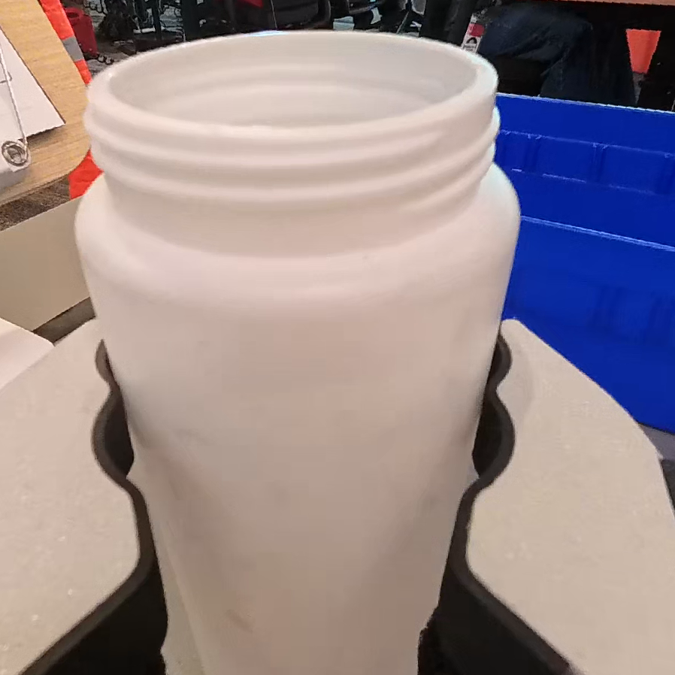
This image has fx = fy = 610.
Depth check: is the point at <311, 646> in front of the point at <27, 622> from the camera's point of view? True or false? false
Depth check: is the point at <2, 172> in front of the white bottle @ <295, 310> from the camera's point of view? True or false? false
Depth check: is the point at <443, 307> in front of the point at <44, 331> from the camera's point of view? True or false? true
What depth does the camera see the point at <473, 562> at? approximately 72 mm
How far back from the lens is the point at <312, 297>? approximately 76 mm
